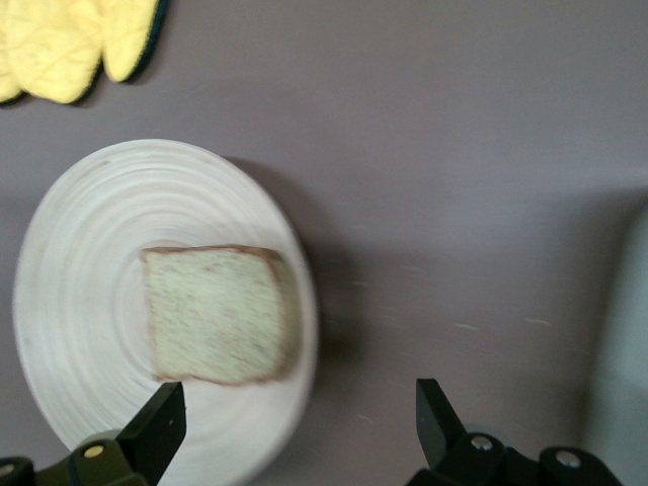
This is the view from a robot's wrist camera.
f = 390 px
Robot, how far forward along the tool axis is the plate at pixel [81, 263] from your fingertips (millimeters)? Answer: 217 mm.
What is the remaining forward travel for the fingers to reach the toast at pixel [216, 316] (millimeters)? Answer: 158 mm.
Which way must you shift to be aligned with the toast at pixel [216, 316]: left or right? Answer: Left.
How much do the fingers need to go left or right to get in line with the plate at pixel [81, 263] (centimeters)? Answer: 22.4 cm left.
